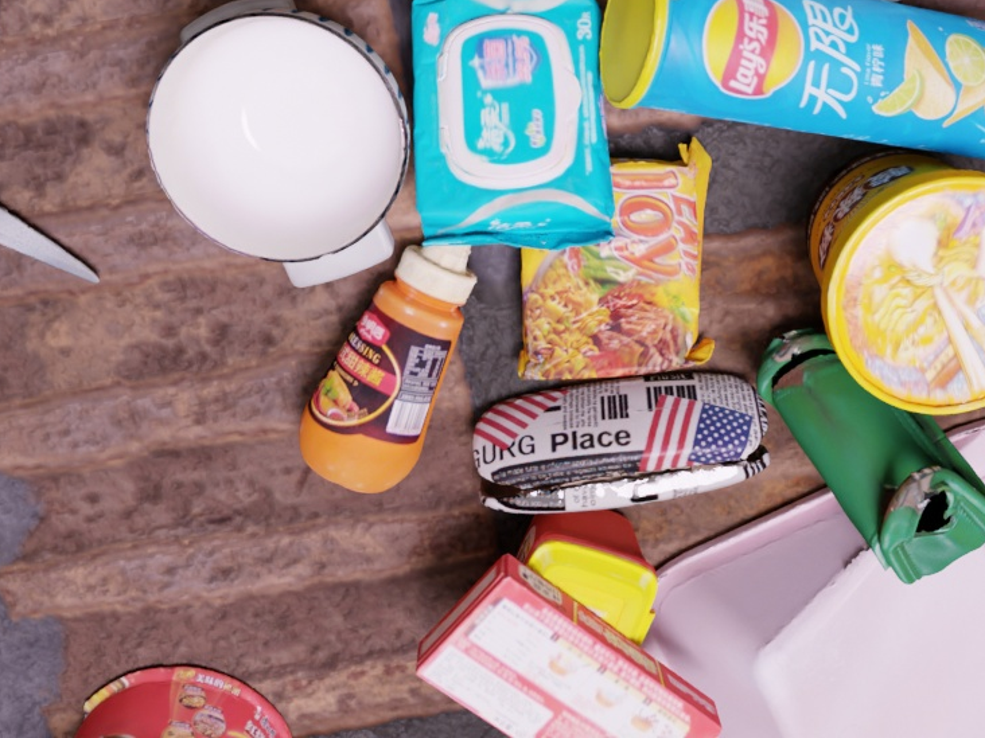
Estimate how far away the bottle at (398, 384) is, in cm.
65.5
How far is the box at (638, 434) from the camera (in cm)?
67.6
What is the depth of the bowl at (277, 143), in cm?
58.4
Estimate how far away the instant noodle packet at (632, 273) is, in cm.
65.4
